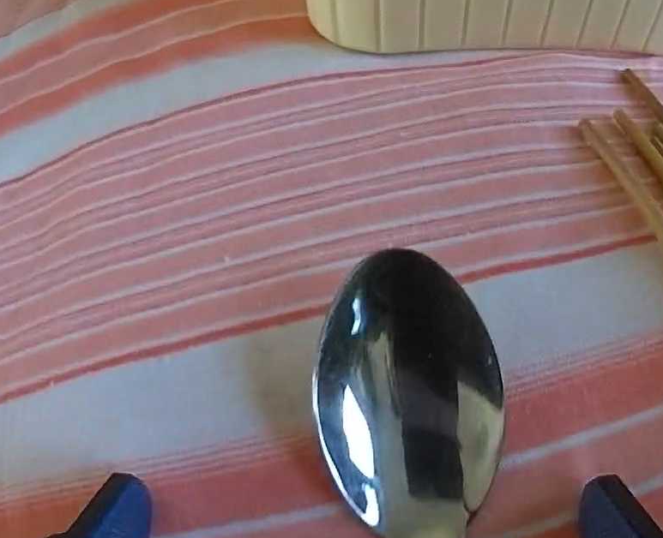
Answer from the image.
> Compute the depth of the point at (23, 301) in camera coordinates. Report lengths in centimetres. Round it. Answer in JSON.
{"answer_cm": 14}
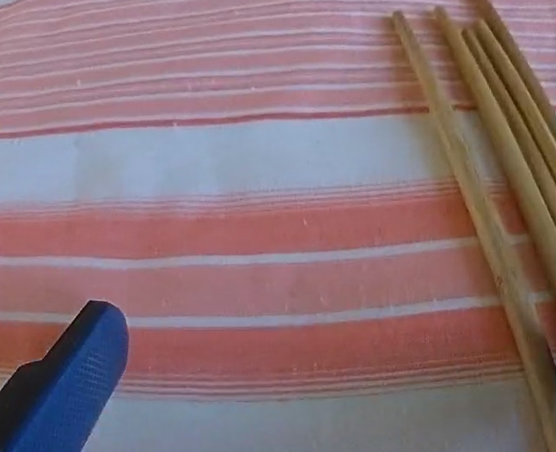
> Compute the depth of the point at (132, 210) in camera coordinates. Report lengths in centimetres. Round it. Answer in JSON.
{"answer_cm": 15}
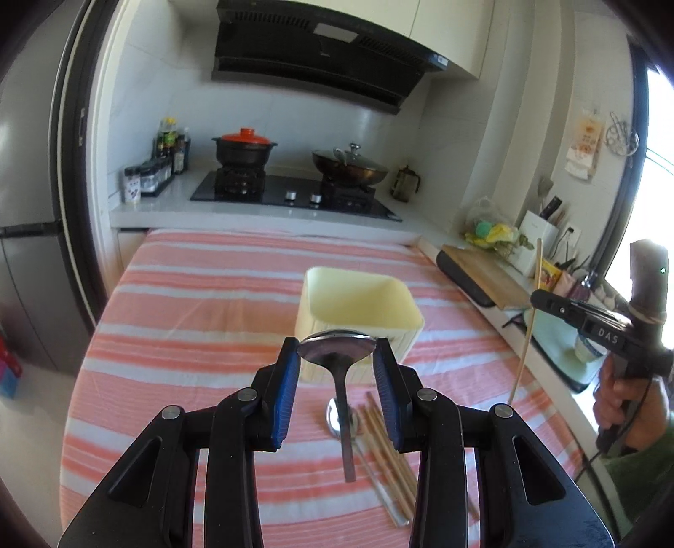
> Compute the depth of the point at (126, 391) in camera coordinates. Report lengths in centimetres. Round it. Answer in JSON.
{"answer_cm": 25}
